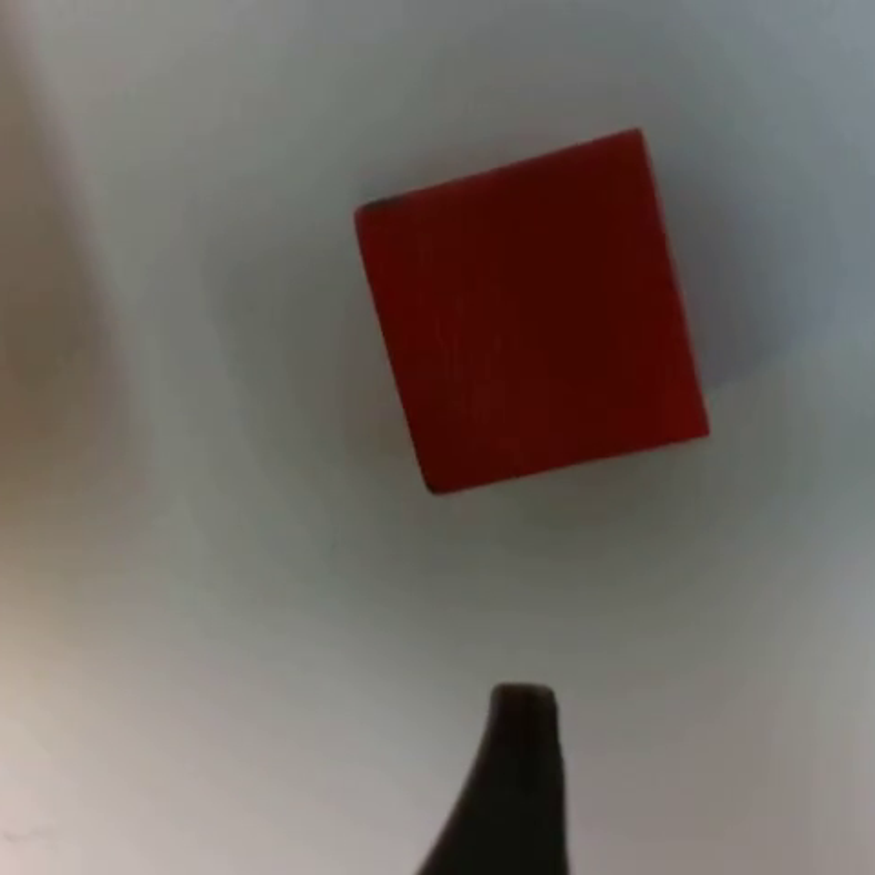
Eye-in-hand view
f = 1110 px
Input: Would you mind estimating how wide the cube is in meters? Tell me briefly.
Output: It measures about 0.048 m.
